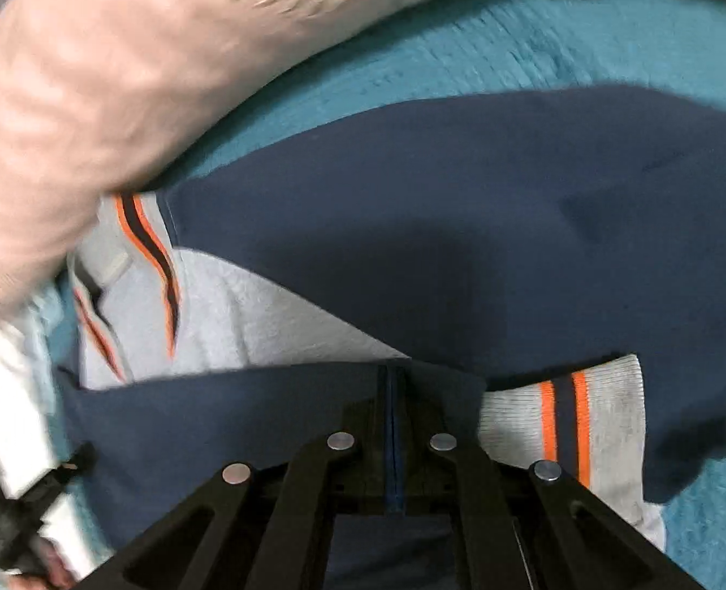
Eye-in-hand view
Any idea how far the spot at (x=474, y=87) is from the spot at (x=402, y=256) (inches)? Number only.
=> 3.4
What is the distance between the spot at (x=405, y=125) and the spot at (x=284, y=364), measured point to point (inches)? Number only.
=> 4.3
Please give distance of the spot at (x=604, y=113) from the spot at (x=487, y=284). Use inches. Number only.
=> 3.4
How far away from the viewer does the spot at (x=604, y=113) sit (inches)? Number only.
=> 3.5
Are the camera and the spot at (x=474, y=87) separated by more than 8.7 inches?
=> no
